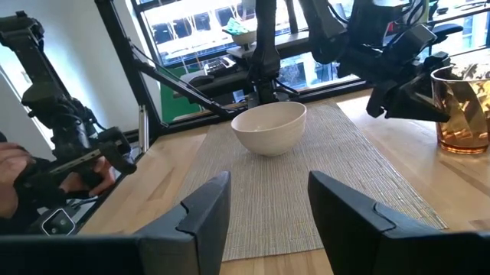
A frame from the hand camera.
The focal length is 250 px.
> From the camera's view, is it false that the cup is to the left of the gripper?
yes
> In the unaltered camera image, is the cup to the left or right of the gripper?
right
